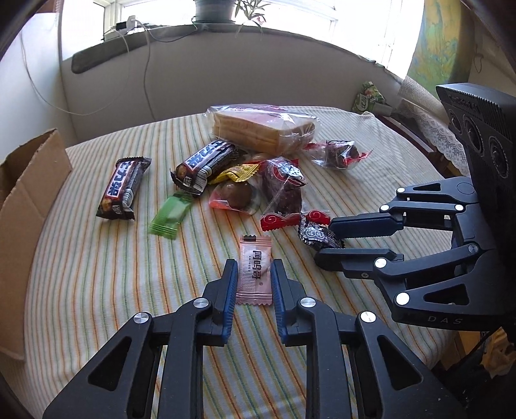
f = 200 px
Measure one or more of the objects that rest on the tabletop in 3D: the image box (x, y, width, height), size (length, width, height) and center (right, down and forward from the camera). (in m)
- round brown candy: [219, 180, 33, 29]; [0.025, 0.017, 0.016]; [-0.018, -0.011, 0.160] m

